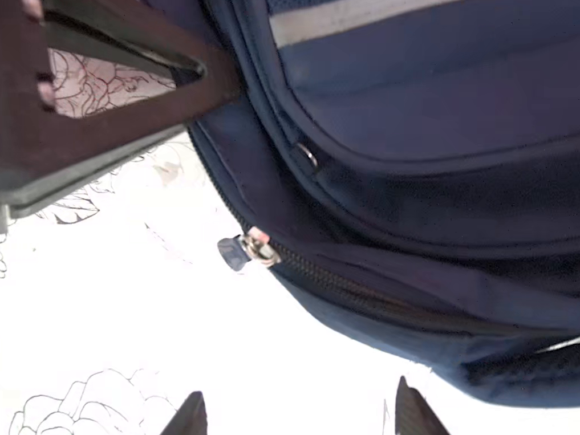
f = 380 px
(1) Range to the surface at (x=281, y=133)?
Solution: Close to 13.6 cm.
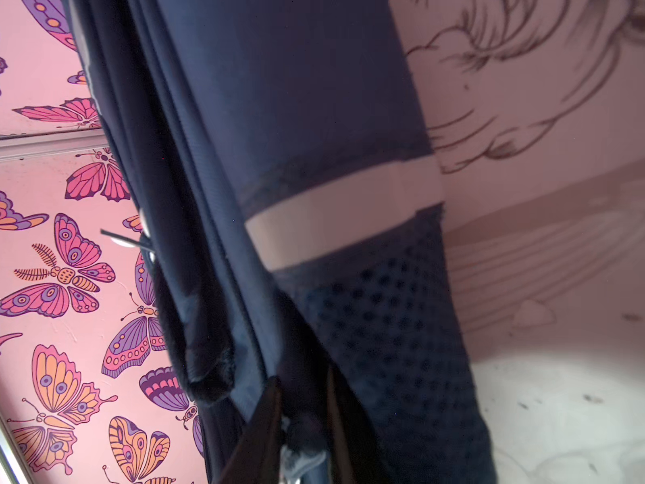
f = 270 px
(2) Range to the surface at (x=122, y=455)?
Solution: Close to 62.8 cm.
